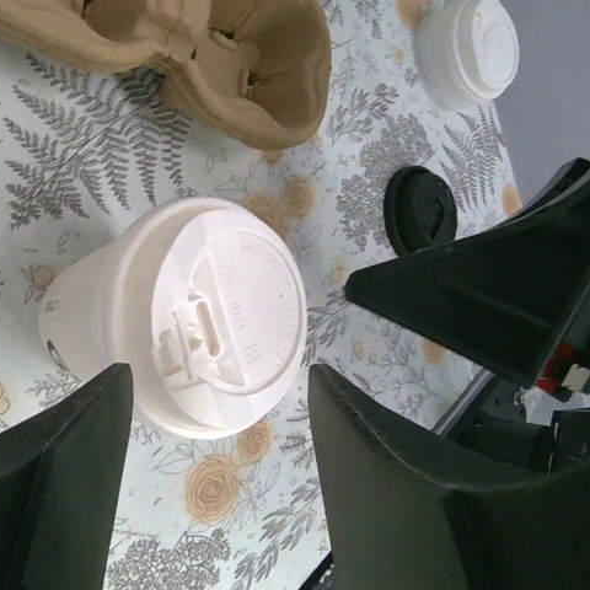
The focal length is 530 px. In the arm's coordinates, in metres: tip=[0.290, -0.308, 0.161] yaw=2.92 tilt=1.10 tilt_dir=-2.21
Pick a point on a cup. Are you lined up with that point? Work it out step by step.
Cup: at (178, 304)
Going straight down, the gripper lands at: (174, 364)
Error right in the image ~ 0.001 m
Error up in the image ~ 0.020 m
Image right, in the arm's axes = (cos(yaw), sin(yaw)) = (cos(2.92), sin(2.92)) = (-0.976, 0.220)
Image up, in the arm's axes = (-sin(yaw), cos(yaw)) = (-0.220, -0.976)
Move = error right * image right + error up * image up = 0.001 * (-0.976, 0.220) + 0.020 * (-0.220, -0.976) = (-0.005, -0.019) m
New position = tip + move = (0.290, -0.308) + (-0.005, -0.019) = (0.285, -0.327) m
Distance to move = sqrt((-0.005)**2 + (-0.019)**2) = 0.01965 m
Lined up (within 0.02 m)? 0.01965 < 0.02, so yes
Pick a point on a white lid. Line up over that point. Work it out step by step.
White lid: at (229, 310)
Going straight down, the gripper lands at: (174, 364)
Error right in the image ~ 0.023 m
Error up in the image ~ 0.019 m
Image right, in the arm's axes = (cos(yaw), sin(yaw)) = (cos(2.92), sin(2.92)) = (-0.976, 0.220)
Image up, in the arm's axes = (-sin(yaw), cos(yaw)) = (-0.220, -0.976)
Move = error right * image right + error up * image up = 0.023 * (-0.976, 0.220) + 0.019 * (-0.220, -0.976) = (-0.027, -0.013) m
New position = tip + move = (0.290, -0.308) + (-0.027, -0.013) = (0.263, -0.321) m
Distance to move = sqrt((-0.027)**2 + (-0.013)**2) = 0.030 m
Lined up before moving (within 0.02 m)? 0.030 >= 0.02, so no
